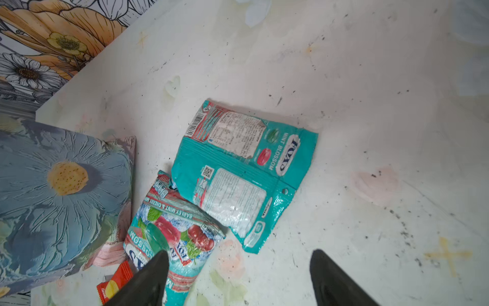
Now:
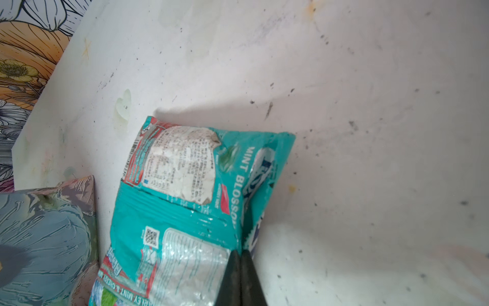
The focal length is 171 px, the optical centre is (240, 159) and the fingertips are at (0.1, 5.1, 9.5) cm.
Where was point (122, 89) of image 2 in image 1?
[172, 75]
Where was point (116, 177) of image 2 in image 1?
[159, 138]
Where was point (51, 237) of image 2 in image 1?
[113, 170]
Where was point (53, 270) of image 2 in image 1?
[112, 193]
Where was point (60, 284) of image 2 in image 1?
[114, 204]
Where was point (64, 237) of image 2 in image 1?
[119, 173]
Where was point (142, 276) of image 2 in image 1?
[197, 194]
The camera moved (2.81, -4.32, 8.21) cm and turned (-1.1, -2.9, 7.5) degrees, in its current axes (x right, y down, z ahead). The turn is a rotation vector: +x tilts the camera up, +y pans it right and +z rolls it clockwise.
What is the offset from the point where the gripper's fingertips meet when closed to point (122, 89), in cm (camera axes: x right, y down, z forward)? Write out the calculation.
Match in image 1: (172, 75)
Lens distortion: small
Corrected for the turn = (172, 75) rotated by (1.1, 2.9, -7.5) degrees = (171, 82)
Disparity in x = 171 - 122 = 49 px
Pixels from centre = 171 - 240 = -69 px
Depth = (focal length × move right - pixels from centre × move ahead) / disparity = (171 × 2.81 - (-69) × 8.21) / 49 = (480.51 - (-566.49)) / 49 = 1047 / 49 = 21.4 cm
Right of the camera ≈ -14.8 cm
Down from the camera ≈ -8.2 cm
From the fingertips = (right, down, depth) - fingertips = (-14.8, -8.2, 21.4) - (0.1, 5.1, 9.5) = (-14.9, -13.3, 11.9) cm
Between the fingers? no
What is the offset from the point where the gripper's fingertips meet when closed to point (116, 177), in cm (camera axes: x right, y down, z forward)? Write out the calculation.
Match in image 1: (159, 138)
Lens distortion: small
Corrected for the turn = (159, 138) rotated by (1.1, 2.9, -7.5) degrees = (167, 145)
Disparity in x = 167 - 116 = 51 px
Pixels from centre = 167 - 240 = -73 px
Depth = (focal length × move right - pixels from centre × move ahead) / disparity = (171 × 2.81 - (-73) × 8.21) / 51 = (480.51 - (-599.33)) / 51 = 1079.84 / 51 = 21.2 cm
Right of the camera = (x - centre x) × depth / focal length = (116 - 240) × 21.2 / 171 = -15.4 cm
Down from the camera = (y - centre y) × depth / focal length = (177 - 159) × 21.2 / 171 = 2.2 cm
From the fingertips = (right, down, depth) - fingertips = (-15.4, 2.2, 21.2) - (0.1, 5.1, 9.5) = (-15.5, -2.9, 11.7) cm
Between the fingers? no
